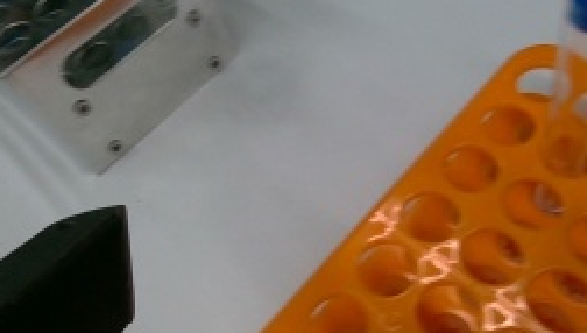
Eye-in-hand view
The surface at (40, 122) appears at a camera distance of 303 millimetres.
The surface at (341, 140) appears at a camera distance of 244 millimetres.
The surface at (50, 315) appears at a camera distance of 70 millimetres.
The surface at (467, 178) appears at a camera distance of 167 millimetres.
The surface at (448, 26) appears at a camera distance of 269 millimetres.
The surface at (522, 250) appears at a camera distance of 146 millimetres.
